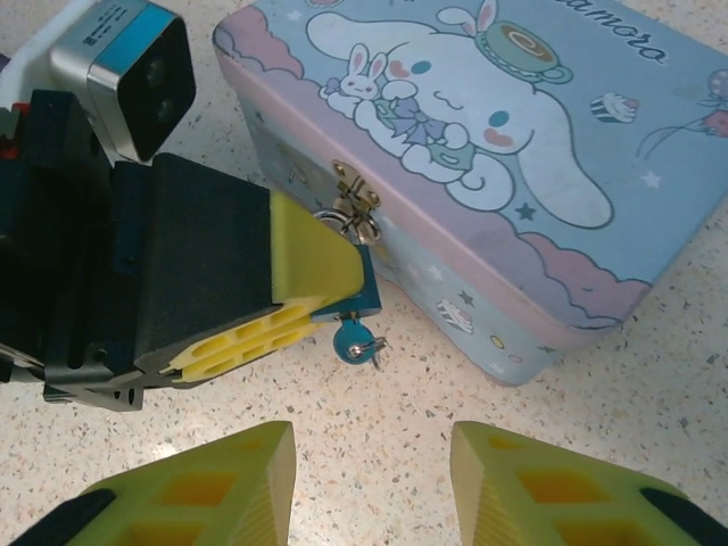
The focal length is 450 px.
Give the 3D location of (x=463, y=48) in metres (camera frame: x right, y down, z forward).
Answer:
(0.036, -0.084, 0.162)

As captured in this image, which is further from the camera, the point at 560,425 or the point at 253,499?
the point at 560,425

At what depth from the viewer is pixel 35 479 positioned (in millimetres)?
247

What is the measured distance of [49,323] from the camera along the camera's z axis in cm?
10.8

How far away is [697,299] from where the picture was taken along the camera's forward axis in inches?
8.06

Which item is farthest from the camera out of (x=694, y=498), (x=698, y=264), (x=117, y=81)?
(x=698, y=264)

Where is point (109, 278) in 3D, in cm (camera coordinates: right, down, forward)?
(-6.8, 0.0, 11.7)

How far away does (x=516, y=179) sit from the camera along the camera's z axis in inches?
5.47

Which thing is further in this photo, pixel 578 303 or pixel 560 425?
pixel 560 425

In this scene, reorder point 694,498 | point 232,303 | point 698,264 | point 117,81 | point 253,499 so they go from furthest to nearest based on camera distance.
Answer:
point 698,264 → point 694,498 → point 117,81 → point 232,303 → point 253,499

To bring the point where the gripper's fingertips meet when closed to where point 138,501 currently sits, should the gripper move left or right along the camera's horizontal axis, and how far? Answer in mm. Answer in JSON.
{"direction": "left", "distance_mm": 33}

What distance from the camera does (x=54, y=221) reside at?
0.107 metres

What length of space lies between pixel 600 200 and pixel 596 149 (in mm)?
19

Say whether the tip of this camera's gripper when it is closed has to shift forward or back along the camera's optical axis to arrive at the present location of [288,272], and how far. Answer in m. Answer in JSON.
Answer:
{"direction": "forward", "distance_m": 0.029}

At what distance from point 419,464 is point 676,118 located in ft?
0.568

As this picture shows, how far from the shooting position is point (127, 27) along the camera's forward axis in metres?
0.141

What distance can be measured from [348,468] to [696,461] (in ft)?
0.502

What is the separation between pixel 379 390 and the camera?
22.3cm

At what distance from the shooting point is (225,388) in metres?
0.239

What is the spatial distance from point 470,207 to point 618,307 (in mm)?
50

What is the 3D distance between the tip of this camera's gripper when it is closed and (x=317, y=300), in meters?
0.051

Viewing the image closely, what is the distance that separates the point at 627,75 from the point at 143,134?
6.75 inches

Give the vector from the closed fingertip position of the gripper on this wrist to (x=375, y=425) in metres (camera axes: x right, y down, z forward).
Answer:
(0.004, 0.038, 0.126)

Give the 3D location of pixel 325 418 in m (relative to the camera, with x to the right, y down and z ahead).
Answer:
(-0.020, 0.071, 0.224)

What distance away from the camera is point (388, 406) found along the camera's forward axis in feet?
0.721

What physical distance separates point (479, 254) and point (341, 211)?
2.28 inches
